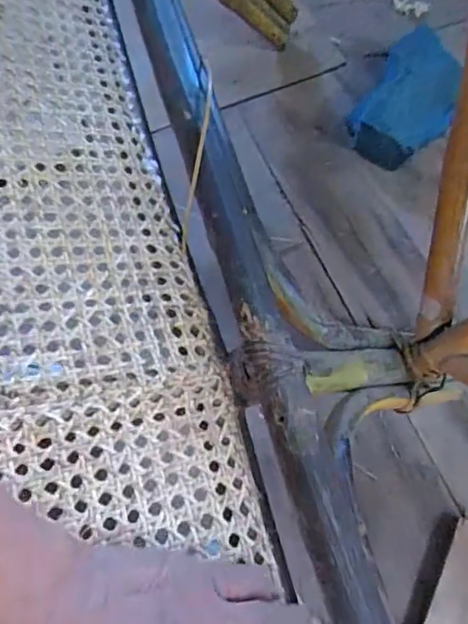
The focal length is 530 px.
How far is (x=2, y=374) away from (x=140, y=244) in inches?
4.82

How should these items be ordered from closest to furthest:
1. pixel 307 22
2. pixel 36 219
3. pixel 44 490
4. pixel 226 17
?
1. pixel 44 490
2. pixel 36 219
3. pixel 226 17
4. pixel 307 22

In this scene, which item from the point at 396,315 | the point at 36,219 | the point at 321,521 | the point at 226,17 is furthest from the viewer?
the point at 226,17

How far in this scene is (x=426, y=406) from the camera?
582 millimetres

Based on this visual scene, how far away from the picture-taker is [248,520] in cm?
30.3

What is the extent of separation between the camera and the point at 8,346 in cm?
28.9

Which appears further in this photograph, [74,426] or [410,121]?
[410,121]

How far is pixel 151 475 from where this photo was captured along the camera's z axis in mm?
290

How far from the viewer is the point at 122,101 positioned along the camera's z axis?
40.2cm

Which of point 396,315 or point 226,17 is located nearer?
point 396,315

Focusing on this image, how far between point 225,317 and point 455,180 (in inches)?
10.48

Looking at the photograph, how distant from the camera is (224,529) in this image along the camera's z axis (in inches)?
11.59

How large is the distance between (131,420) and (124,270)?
9.8 cm

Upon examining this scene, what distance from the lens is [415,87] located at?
0.681 m

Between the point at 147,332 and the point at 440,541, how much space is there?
0.422 meters

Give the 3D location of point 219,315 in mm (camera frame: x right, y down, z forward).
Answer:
(-9, 2, 347)

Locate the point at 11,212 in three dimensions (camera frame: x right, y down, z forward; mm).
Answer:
(-137, -61, 324)

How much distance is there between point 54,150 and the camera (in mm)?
356

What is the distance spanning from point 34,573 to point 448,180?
17.19 inches

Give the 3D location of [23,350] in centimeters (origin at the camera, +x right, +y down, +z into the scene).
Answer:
(-11.6, 2.1, 29.1)

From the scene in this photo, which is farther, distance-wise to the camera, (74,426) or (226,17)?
(226,17)

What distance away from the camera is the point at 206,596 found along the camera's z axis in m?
0.249

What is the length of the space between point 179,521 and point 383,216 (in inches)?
20.20
